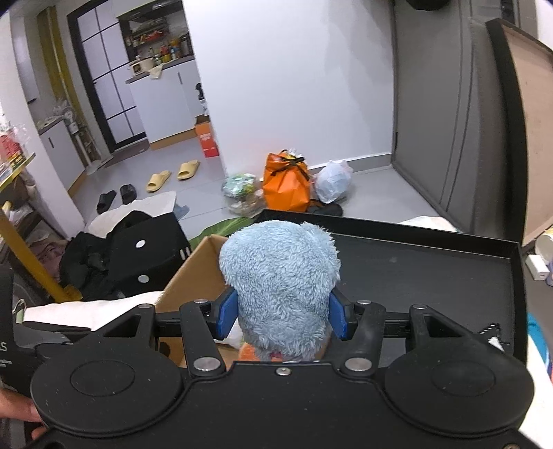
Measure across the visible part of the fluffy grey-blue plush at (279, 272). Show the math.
Physical span ≈ 7.2 cm
Edge pixels: (279, 220), (281, 354)
Apparent span = √((281 - 279)² + (354 - 220)²) = 134 px
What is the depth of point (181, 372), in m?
0.05
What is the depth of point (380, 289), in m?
0.31
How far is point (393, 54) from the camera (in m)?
0.98
